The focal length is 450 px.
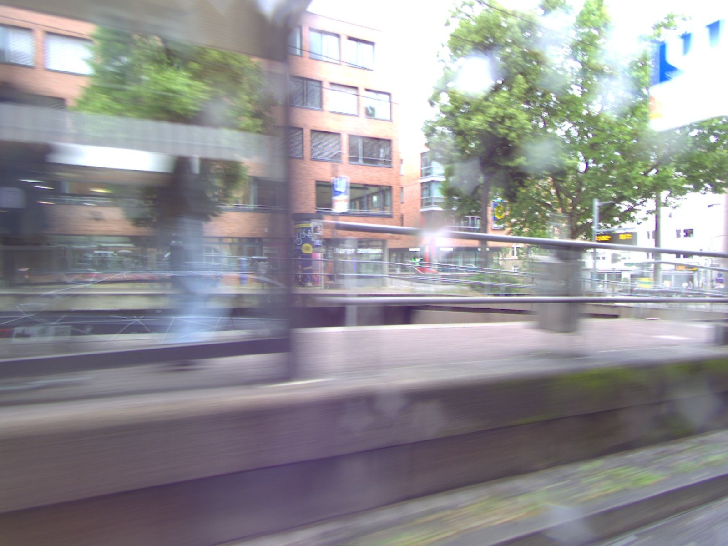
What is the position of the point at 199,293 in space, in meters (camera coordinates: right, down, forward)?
(-1.08, 0.13, 2.89)

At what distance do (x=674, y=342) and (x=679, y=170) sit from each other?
81.3 feet

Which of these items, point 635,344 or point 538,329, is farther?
point 635,344

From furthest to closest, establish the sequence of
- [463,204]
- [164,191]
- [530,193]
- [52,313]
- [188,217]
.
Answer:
[530,193]
[463,204]
[188,217]
[164,191]
[52,313]

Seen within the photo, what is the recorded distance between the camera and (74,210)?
2.18 m

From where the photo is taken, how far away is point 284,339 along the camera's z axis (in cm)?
245

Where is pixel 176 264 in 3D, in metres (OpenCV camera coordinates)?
(-1.19, -0.05, 2.80)

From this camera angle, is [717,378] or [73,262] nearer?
[73,262]

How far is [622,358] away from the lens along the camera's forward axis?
398 cm

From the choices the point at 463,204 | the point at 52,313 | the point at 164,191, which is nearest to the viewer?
the point at 52,313

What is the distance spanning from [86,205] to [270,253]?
897 millimetres

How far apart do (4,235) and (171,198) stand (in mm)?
842

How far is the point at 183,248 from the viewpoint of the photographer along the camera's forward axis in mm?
2811

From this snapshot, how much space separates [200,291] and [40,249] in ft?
2.99

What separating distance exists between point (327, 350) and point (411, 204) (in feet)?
164

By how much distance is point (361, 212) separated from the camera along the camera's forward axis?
104 feet

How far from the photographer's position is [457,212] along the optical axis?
81.4 feet

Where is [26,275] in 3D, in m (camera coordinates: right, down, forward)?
(-1.74, 0.01, 2.25)

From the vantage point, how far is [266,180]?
7.91 feet

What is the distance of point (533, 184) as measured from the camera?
3407 cm

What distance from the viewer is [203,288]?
290 centimetres

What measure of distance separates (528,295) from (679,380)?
147 centimetres

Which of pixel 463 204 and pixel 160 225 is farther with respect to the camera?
pixel 463 204
